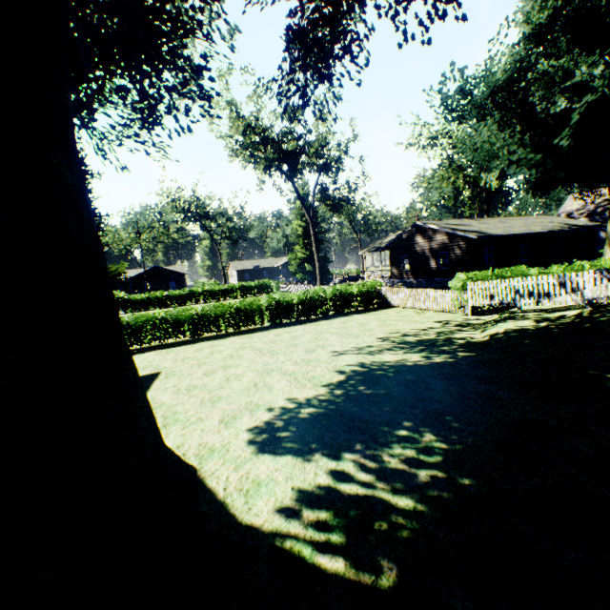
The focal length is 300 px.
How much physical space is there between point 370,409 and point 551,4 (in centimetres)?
2237

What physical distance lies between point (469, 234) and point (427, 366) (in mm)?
19631

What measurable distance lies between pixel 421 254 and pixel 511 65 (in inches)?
597

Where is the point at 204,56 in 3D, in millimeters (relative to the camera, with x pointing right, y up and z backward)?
(-2371, 5854, -7191)

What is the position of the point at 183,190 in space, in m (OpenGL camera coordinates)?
(-20.79, 19.65, -52.19)

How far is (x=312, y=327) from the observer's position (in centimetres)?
1731

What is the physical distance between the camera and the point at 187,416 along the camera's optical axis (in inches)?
301

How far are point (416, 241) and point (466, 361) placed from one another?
23.7m

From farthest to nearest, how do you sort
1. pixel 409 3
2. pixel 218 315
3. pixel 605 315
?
pixel 218 315
pixel 605 315
pixel 409 3

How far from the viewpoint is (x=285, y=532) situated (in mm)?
4000

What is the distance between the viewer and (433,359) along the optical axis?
998 cm

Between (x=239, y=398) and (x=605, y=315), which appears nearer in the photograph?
(x=239, y=398)

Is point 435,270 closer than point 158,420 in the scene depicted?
No

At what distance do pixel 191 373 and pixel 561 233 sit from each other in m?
37.5

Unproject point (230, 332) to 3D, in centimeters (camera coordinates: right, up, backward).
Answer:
(-451, -164, -1838)

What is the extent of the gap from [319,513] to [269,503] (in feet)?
2.57

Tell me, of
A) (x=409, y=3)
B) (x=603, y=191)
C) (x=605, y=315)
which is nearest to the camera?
(x=409, y=3)

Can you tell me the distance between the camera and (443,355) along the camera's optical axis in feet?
33.9

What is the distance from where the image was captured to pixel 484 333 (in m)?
12.2

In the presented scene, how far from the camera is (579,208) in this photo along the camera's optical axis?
167 ft

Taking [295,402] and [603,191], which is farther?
[603,191]

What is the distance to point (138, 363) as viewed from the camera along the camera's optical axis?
43.4 feet

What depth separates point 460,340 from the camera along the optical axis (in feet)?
38.7
